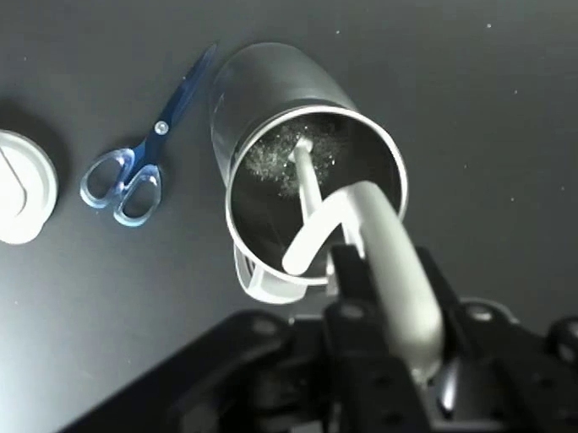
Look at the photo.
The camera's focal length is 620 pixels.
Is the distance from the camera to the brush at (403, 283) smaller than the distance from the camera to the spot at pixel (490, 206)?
yes
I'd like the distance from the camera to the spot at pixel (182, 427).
94 mm
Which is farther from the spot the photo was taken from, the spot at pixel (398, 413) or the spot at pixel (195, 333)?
the spot at pixel (195, 333)
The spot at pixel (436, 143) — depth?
529 mm
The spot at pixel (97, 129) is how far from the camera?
488 mm
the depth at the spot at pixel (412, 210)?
549 mm
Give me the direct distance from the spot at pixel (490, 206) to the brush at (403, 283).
442 mm
